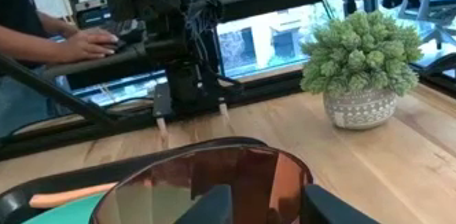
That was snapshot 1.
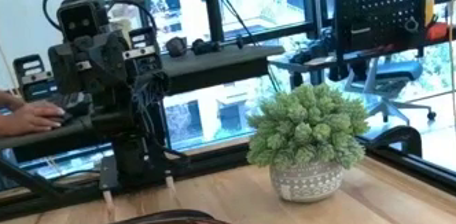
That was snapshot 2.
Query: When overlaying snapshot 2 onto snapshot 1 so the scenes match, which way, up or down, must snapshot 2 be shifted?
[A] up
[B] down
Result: [A] up
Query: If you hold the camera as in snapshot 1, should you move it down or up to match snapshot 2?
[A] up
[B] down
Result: [A] up
